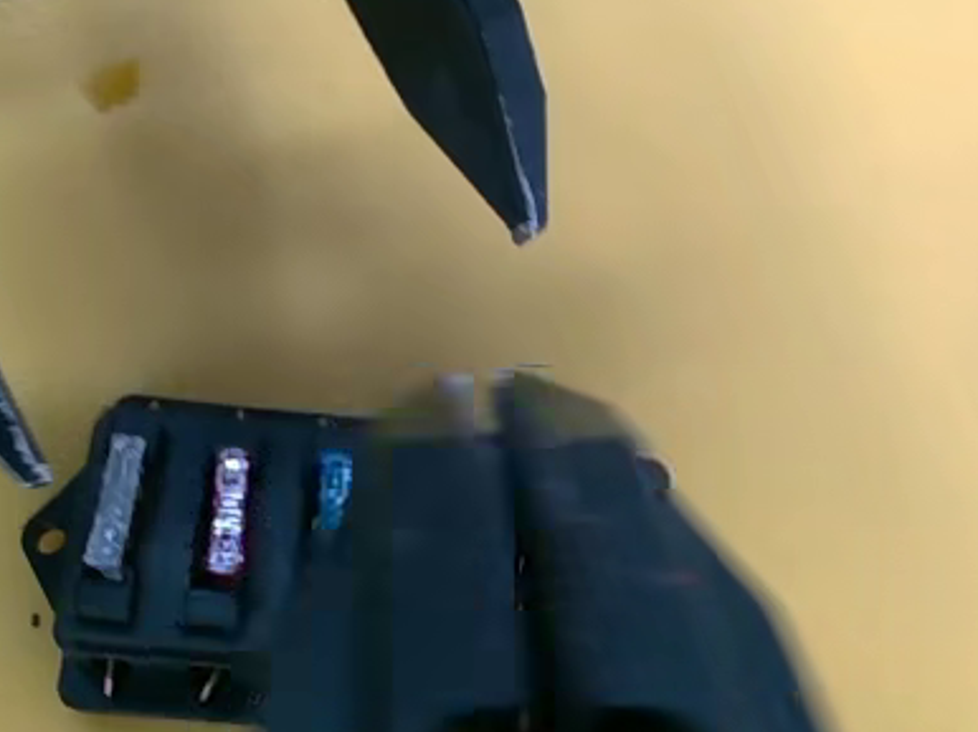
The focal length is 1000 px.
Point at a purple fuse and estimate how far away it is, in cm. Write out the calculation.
Pixel: (231, 472)
Edges: (222, 581), (231, 449)
Size in the image = sqrt((231 - 222)^2 + (581 - 449)^2) = 132 px
Physical size ≈ 2.0 cm
Distance = focal length * physical size / size in the image = 1000 * 2.0 / 132 = 15.2 cm
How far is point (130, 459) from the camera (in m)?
0.15
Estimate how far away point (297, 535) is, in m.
0.15
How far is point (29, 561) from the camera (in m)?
0.16
